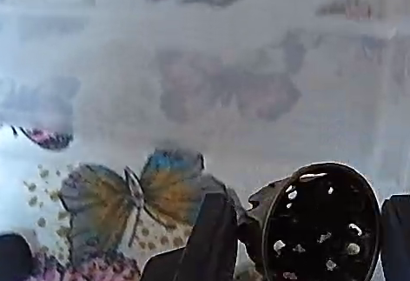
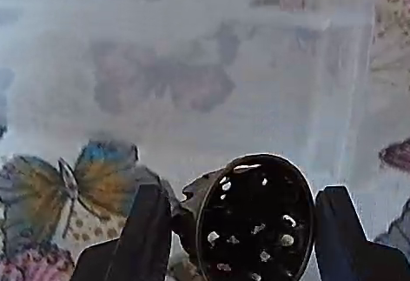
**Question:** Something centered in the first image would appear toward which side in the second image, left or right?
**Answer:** left

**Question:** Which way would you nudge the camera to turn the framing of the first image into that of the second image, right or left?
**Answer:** right

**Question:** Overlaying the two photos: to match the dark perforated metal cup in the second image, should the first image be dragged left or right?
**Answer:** left

